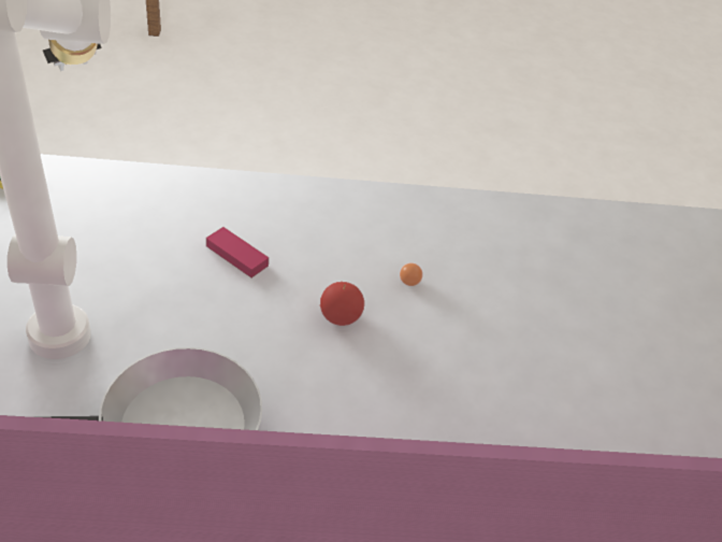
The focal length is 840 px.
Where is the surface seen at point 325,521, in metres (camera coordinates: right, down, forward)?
(-0.049, 0.341, 1.146)

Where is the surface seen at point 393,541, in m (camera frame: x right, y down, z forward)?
(0.046, 0.382, 1.185)

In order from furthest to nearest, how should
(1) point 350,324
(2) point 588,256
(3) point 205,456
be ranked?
(2) point 588,256
(1) point 350,324
(3) point 205,456

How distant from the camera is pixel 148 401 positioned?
1308mm

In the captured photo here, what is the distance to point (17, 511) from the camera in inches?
44.43

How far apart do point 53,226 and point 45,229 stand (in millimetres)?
16

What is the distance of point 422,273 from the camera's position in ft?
5.068

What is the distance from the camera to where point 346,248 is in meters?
1.611

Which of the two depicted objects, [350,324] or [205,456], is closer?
[205,456]

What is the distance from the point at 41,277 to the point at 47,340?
0.143 m

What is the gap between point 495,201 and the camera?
5.784ft

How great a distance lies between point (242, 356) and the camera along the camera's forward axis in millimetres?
1397

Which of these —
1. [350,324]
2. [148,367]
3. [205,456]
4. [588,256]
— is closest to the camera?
[205,456]

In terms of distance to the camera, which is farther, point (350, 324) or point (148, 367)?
point (350, 324)

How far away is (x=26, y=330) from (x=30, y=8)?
552 millimetres

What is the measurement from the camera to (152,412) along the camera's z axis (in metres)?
1.294

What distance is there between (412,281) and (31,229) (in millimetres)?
662

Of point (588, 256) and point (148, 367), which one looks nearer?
point (148, 367)

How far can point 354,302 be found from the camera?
4.675ft

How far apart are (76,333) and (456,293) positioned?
66.9cm

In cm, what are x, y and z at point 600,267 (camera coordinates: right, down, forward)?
(46.9, -0.7, 164.8)

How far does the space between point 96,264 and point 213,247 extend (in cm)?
21.1

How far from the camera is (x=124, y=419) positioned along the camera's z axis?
4.198 feet
